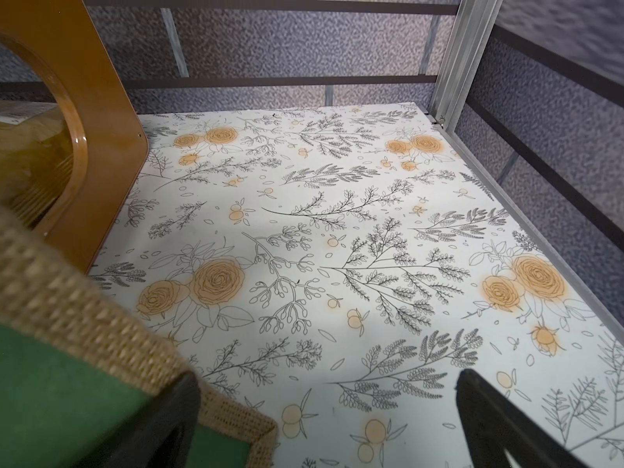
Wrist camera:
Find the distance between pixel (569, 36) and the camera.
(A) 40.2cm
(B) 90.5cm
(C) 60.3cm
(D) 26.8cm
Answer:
D
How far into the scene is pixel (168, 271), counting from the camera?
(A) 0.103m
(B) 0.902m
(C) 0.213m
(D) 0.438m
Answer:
C
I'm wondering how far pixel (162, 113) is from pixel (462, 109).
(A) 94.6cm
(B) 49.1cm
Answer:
B
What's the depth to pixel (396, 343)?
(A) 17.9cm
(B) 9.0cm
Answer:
A
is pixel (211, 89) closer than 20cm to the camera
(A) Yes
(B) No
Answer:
B
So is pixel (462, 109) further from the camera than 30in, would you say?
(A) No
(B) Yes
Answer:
A
